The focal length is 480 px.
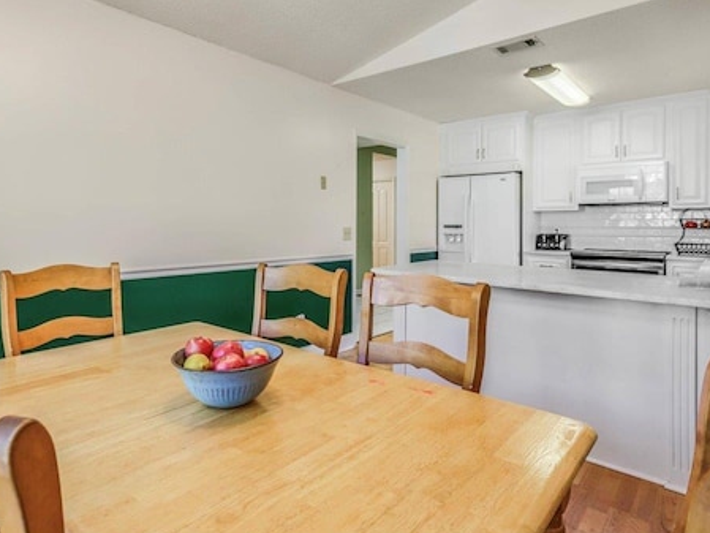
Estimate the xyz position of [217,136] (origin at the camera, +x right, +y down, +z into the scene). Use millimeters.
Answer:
(-938, -882, 3154)

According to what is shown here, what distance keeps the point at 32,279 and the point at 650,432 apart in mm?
2554

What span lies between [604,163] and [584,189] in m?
0.29

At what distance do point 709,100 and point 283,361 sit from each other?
4659 millimetres

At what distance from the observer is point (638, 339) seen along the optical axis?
7.27 ft

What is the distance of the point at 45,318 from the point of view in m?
2.31

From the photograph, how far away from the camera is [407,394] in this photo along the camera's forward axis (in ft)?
3.75

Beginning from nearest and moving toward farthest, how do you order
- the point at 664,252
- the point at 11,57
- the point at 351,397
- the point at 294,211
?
the point at 351,397 → the point at 11,57 → the point at 294,211 → the point at 664,252

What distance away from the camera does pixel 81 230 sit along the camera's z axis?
97.4 inches

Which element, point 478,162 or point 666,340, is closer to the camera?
point 666,340

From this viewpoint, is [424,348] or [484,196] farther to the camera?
[484,196]

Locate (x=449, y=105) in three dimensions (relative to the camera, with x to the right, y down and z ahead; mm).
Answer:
(888, -1545, 4638)

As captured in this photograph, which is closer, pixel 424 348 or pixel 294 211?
pixel 424 348

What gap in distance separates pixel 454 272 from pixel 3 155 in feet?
7.85

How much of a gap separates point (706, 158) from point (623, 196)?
25.8 inches

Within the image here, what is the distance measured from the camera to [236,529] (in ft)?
2.13

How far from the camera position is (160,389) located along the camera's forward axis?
3.74ft

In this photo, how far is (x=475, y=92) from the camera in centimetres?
422

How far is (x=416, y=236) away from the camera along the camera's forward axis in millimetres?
5272

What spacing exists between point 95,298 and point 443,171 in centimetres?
403

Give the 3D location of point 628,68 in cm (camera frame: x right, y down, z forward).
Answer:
(198, -145, 368)

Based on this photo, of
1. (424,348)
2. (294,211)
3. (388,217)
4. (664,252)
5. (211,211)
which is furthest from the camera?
(388,217)

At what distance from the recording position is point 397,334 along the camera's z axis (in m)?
2.90
